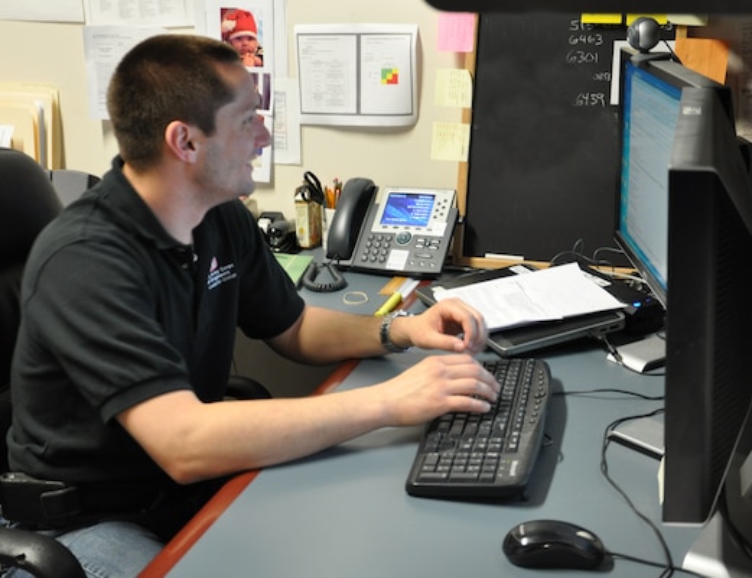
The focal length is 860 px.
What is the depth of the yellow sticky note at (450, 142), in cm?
202.5
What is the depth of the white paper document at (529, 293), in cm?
160.9
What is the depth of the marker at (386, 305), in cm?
174.4
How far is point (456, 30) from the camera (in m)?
1.953
